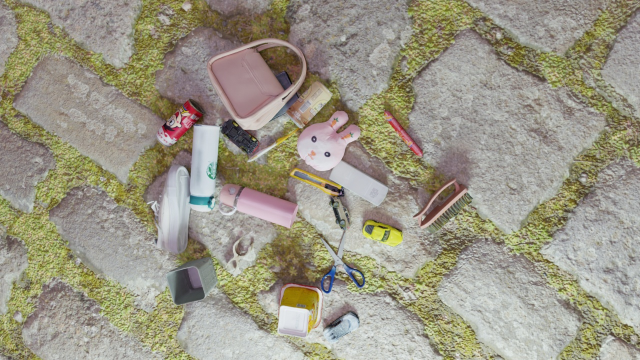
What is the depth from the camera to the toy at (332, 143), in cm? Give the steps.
Opposite edges: (347, 114), (302, 159)
Physical size across the view ≈ 15.9 cm
Apparent size = sqrt((347 - 302)^2 + (159 - 114)^2) = 64 px
Focal length ≈ 460 px
Depth = focal length * physical size / apparent size = 460 * 15.9 / 64 = 114.3 cm
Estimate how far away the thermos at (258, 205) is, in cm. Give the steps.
Opposite edges: (219, 197), (296, 213)
Physical size across the view ≈ 20.3 cm
Apparent size = sqrt((296 - 219)^2 + (213 - 197)^2) = 79 px
Depth = focal length * physical size / apparent size = 460 * 20.3 / 79 = 118.2 cm
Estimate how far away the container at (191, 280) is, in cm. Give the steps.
Opposite edges: (168, 287), (216, 275)
Physical size across the view ≈ 12.8 cm
Apparent size = sqrt((216 - 168)^2 + (287 - 275)^2) = 49 px
Depth = focal length * physical size / apparent size = 460 * 12.8 / 49 = 120.2 cm
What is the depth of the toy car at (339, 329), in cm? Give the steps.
Opposite edges: (324, 337), (358, 316)
Physical size across the view ≈ 10.3 cm
Apparent size = sqrt((358 - 324)^2 + (337 - 316)^2) = 40 px
Depth = focal length * physical size / apparent size = 460 * 10.3 / 40 = 118.5 cm
